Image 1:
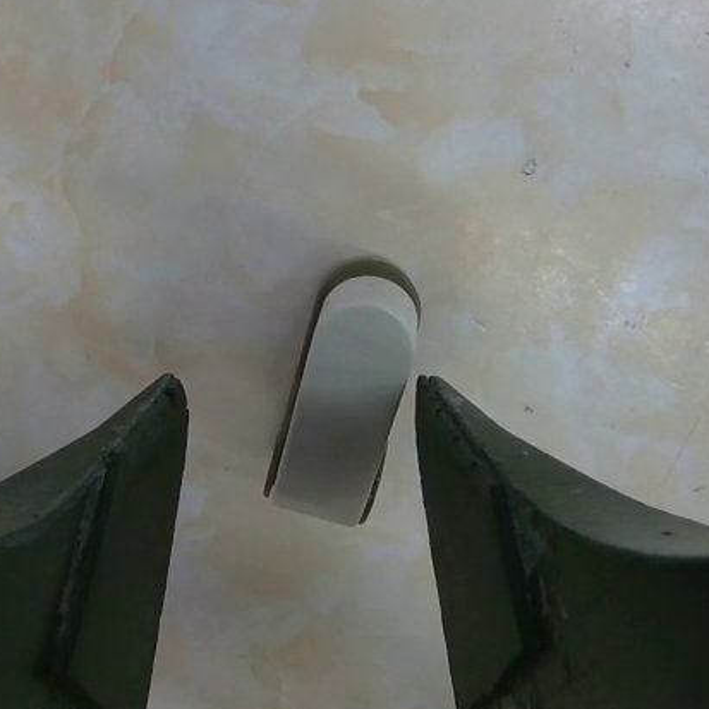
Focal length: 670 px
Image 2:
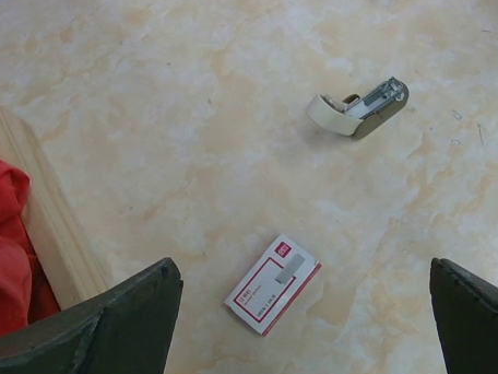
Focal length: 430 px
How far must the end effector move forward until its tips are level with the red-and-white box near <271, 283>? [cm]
around 8.4 centimeters
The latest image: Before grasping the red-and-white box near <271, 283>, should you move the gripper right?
nope
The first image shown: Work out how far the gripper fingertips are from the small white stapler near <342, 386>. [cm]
around 1.0 centimeters
